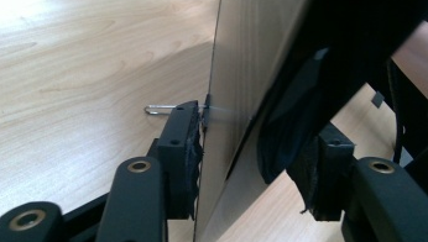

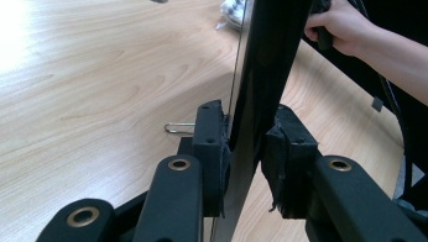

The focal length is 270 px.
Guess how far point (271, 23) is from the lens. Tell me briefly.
Point (271, 23) sits about 6.8 cm away.
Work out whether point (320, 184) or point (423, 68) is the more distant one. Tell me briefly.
Point (423, 68) is more distant.
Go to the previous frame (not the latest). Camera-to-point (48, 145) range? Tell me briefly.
Roughly 25.3 cm from the viewpoint.
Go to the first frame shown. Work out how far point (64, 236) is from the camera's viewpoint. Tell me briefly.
Roughly 6.1 cm from the viewpoint.
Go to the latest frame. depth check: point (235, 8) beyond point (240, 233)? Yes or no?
Yes.
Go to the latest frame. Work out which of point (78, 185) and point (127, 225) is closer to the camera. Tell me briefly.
Point (127, 225) is nearer the lens.
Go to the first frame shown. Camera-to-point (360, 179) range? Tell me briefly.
Maybe 6.9 cm.
